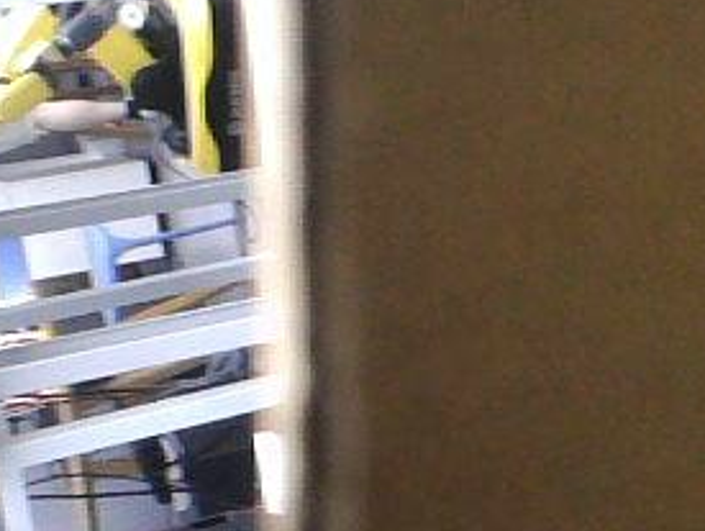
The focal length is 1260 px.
Please tell me the depth of the point at <147, 424> as seen from the camera. Use metres. Answer: I'd say 2.18 meters.
Please tell me the depth of the point at <34, 103> as seen from the camera. Use metres. Answer: Depth: 3.47 meters.
Tell me which of the point at <57, 57> and the point at <6, 519> is more distant from the lens. Answer: My answer is the point at <57, 57>.
Based on this photo, what's the distance between the point at <147, 424> and the point at <57, 57>? Use metres. Answer: I get 1.59 meters.
The point at <203, 24>: more than 1.9 meters from the lens or not? Return a boolean. Answer: True
What distance separates the point at <180, 32> from the camera? Use metres. Answer: About 3.60 meters from the camera.
Distance between the point at <180, 32> and the point at <203, 24> please
Use metres. Answer: approx 0.14 meters
Give the 3D distance separating the point at <162, 96> and the point at <6, 519>. Use metres. Answer: Approximately 1.97 meters.
